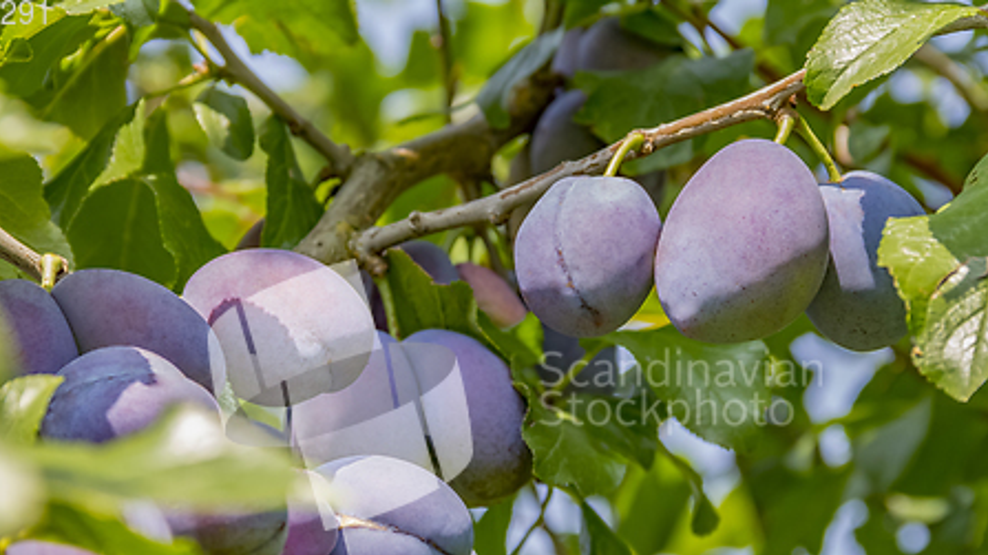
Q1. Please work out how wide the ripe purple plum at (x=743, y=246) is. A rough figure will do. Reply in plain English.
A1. Edge to edge, the ripe purple plum at (x=743, y=246) spans 37 mm.

